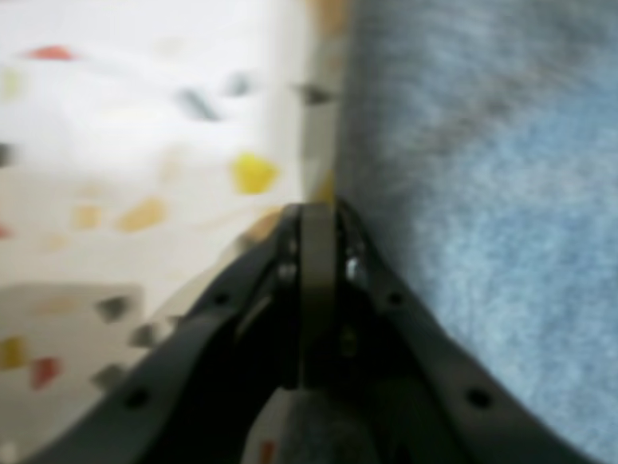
Prompt: camera to the point at column 138, row 32 distance pls
(in inches) Roughly is fine. Digits only.
Response: 4

Prompt: Need depth of the point at column 81, row 271 from the camera. (in inches) Roughly is fine. Digits only.
Response: 4

Prompt: Guess how far the point at column 480, row 5 is from the lens. (in inches) Roughly is fine. Digits only.
Response: 5

Prompt: please estimate depth for the point at column 127, row 85
(in inches) Roughly is fine. Digits only.
Response: 4

Prompt: From this vantage point, how far off is the point at column 284, row 128? (in inches) Roughly is fine. Digits only.
Response: 5

Prompt: How far is the point at column 26, row 9 from me, looking through this camera? (in inches) Roughly is fine. Digits only.
Response: 4

Prompt: i need the depth for the point at column 65, row 209
(in inches) Roughly is fine. Digits only.
Response: 4

